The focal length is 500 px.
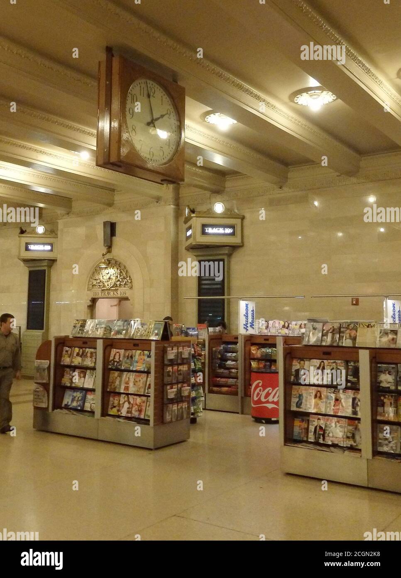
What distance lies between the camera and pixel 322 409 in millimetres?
5332

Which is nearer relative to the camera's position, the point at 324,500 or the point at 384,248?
the point at 324,500

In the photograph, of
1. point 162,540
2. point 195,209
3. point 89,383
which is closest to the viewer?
point 162,540

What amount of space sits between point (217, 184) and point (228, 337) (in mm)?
3801

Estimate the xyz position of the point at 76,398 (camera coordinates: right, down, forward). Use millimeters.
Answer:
(-1822, 1603, 7309)

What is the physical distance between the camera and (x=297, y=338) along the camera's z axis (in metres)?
8.56

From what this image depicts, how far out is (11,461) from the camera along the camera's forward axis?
5.77 m

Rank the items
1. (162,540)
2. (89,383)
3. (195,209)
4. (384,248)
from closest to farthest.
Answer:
1. (162,540)
2. (89,383)
3. (384,248)
4. (195,209)

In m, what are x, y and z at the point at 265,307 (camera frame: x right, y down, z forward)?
(1.46, 0.40, 11.11)

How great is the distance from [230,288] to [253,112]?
5207 millimetres

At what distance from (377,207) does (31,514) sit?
8292mm

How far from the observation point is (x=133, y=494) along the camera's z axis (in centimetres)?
467

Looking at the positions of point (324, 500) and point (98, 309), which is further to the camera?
point (98, 309)

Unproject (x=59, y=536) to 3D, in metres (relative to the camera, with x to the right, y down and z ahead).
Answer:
(-1.06, 1.86, 3.74)

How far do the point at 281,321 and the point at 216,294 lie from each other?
2477mm

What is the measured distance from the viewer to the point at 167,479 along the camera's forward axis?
5.16 metres

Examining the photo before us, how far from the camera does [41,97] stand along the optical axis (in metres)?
6.77

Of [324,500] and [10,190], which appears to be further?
[10,190]

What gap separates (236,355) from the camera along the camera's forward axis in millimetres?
9570

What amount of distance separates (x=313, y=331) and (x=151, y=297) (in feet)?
23.3

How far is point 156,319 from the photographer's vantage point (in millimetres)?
12117

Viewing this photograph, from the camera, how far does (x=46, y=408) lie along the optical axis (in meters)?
7.41

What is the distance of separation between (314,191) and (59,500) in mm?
8198
